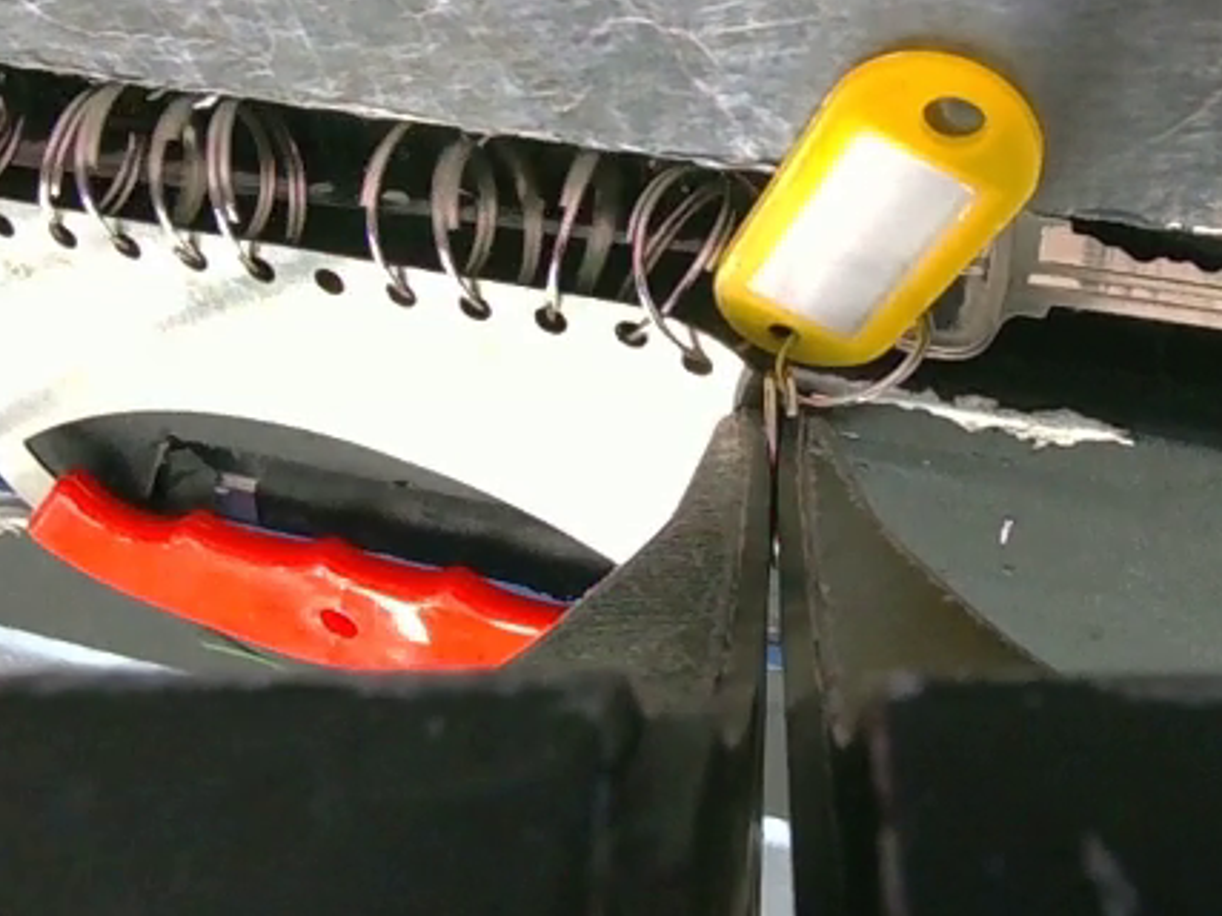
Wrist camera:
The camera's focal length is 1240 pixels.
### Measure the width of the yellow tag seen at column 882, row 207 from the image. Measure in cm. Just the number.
2.1

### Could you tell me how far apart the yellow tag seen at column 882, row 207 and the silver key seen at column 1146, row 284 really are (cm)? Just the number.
3.8

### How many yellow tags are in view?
One

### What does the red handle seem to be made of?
Plastic

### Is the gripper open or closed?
Closed, or very nearly

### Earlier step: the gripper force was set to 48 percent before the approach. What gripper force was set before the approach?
48 percent

